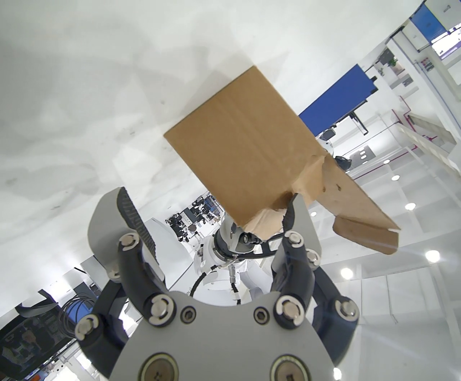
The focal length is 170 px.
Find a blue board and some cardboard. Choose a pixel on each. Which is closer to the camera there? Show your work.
Blue board: pixel (351, 90), depth ≈ 77.7 cm
Cardboard: pixel (245, 144), depth ≈ 11.7 cm
Compare the depths: 11.7 < 77.7
Closer: cardboard
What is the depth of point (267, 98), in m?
0.114
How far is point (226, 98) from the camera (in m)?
0.114
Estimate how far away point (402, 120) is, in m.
5.839
